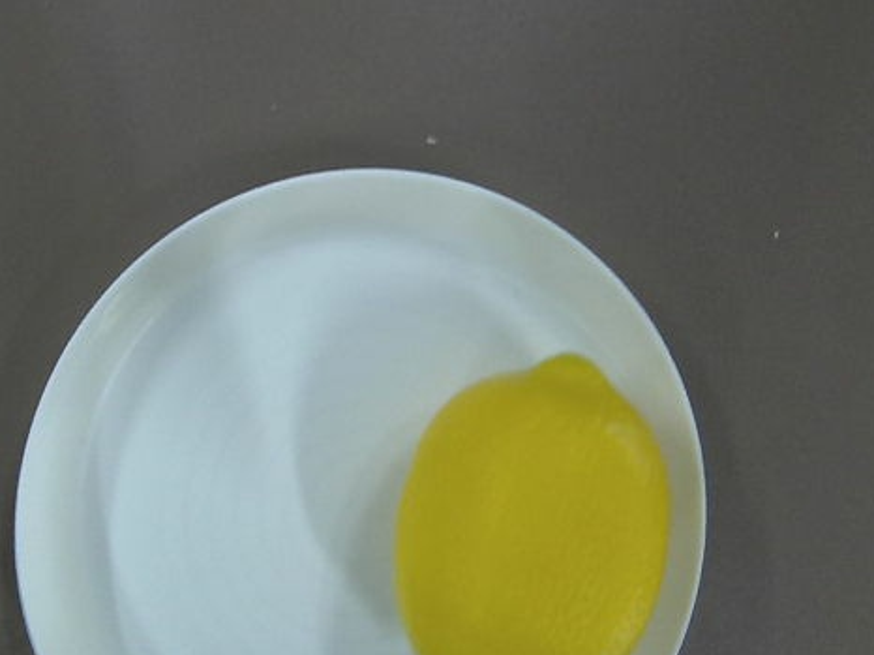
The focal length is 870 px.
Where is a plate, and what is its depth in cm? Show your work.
Position in the image: (237, 408)
Endpoints: (19, 481), (702, 481)
Apparent span = 702 - 19 = 683 px
Actual span ~ 18.3 cm
Distance = focal length * actual span / apparent span = 870 * 18.3 / 683 = 23.3 cm
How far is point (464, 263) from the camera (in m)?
0.244
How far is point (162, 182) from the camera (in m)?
0.246
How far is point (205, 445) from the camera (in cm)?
24.1
